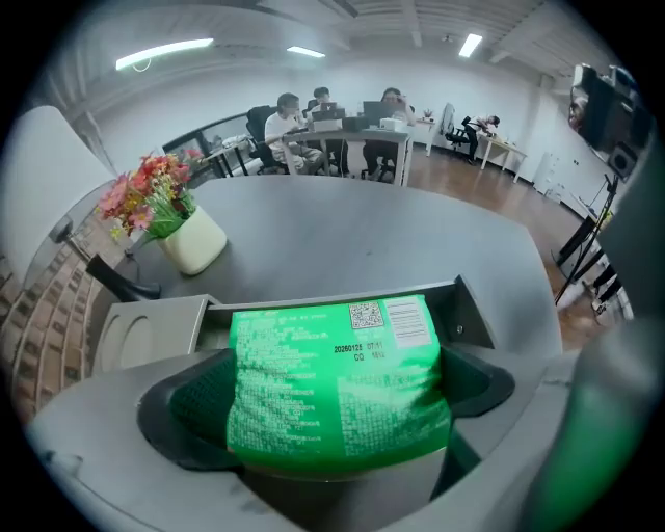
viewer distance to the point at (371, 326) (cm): 10
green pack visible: yes
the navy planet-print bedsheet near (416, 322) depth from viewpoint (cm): not in the image
